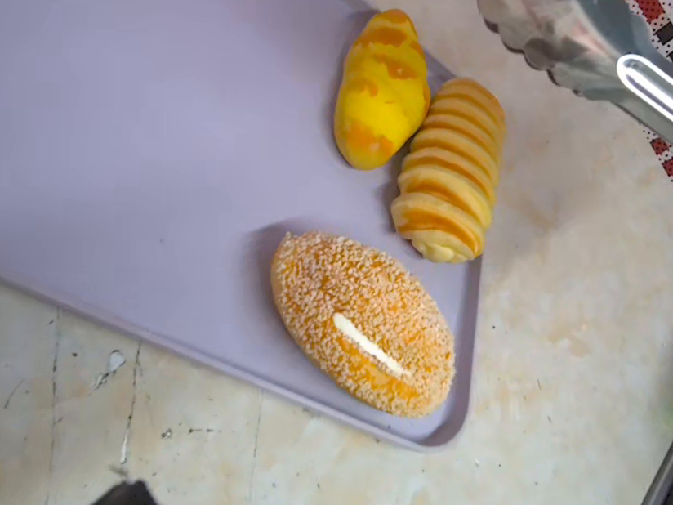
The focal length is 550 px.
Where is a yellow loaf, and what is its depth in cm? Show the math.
Pixel: (442, 211)
Opposite edges: (405, 158), (496, 182)
Size in pixels = √((496 - 405)² + (182 - 158)²) = 94 px
Physical size ≈ 6.2 cm
Depth = focal length · physical size / size in pixels = 550 · 6.2 / 94 = 36.3 cm
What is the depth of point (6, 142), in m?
0.23
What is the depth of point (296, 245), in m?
0.27
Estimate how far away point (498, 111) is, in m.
0.41
